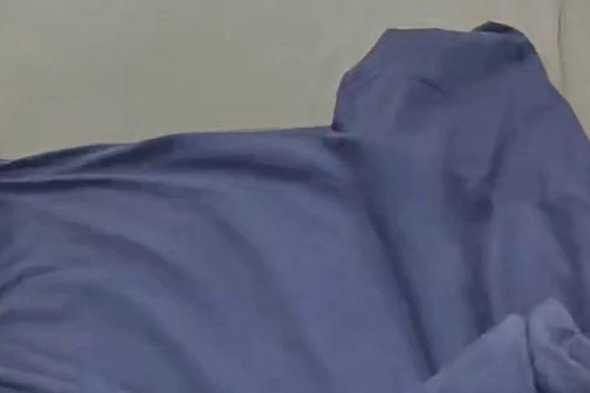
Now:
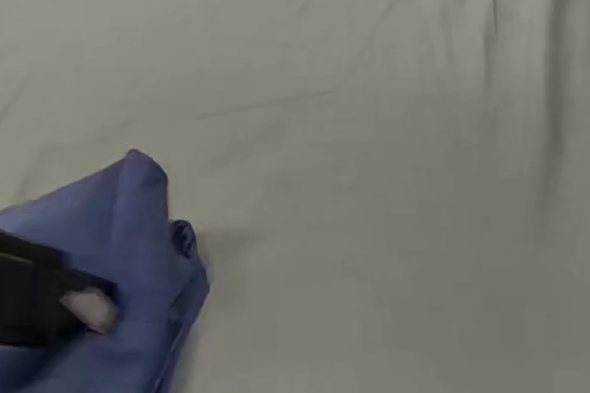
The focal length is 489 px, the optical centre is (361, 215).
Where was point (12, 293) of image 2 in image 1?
moved
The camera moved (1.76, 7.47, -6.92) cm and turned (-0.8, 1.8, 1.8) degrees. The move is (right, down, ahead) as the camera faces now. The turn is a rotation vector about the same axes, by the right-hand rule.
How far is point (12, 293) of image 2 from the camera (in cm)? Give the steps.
In image 1: it moved, so can't triangulate
Estimated depth ~ 20.2 cm
